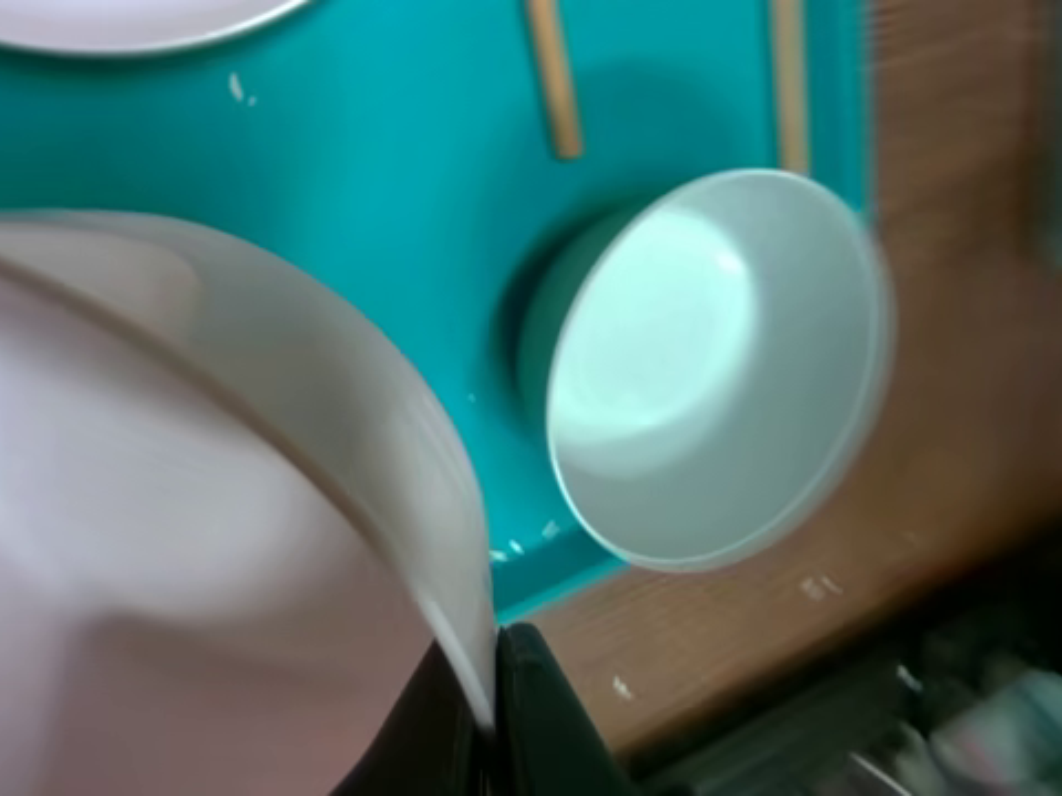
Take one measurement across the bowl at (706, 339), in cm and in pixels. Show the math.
True span ~ 11.8 cm
Edges: (650, 206), (787, 530)
Apparent span = sqrt((787 - 650)**2 + (530 - 206)**2) = 352 px
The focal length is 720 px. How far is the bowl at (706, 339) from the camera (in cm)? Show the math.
Distance = focal length * true span / apparent span = 720 * 11.8 / 352 = 24.1 cm
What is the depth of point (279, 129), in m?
0.19
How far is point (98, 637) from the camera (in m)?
0.14
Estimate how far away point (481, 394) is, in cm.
23.7
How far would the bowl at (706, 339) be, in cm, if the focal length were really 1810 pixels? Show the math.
Distance = focal length * true span / apparent span = 1810 * 11.8 / 352 = 60.7 cm
